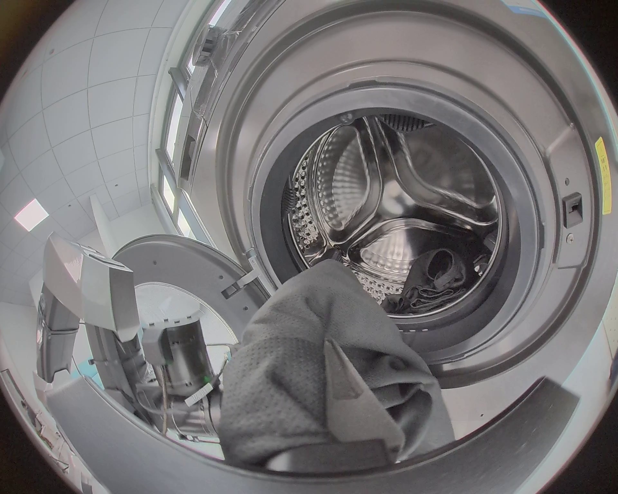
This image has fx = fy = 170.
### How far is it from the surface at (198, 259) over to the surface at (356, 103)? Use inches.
11.5 inches or so.

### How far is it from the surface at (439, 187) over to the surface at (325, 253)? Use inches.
14.2 inches or so.

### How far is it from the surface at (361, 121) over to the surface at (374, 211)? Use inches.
8.7 inches or so.

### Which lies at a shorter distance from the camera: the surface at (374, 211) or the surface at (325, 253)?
It looks like the surface at (374, 211) is nearer.

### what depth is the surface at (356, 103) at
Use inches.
That's 3.5 inches.

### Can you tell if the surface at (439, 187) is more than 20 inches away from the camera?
No

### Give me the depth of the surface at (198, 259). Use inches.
9.7 inches, roughly.

